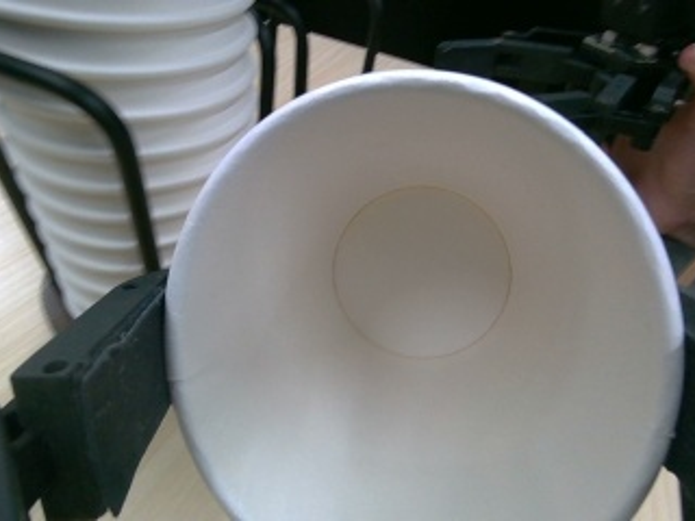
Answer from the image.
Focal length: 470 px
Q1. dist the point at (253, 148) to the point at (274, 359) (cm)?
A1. 4.5 cm

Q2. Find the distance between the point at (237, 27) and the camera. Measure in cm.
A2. 14.7 cm

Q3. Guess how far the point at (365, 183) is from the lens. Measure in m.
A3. 0.098 m

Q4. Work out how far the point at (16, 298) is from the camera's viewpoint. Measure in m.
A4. 0.220 m

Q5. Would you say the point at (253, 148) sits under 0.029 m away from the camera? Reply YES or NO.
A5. NO

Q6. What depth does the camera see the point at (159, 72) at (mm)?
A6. 128 mm

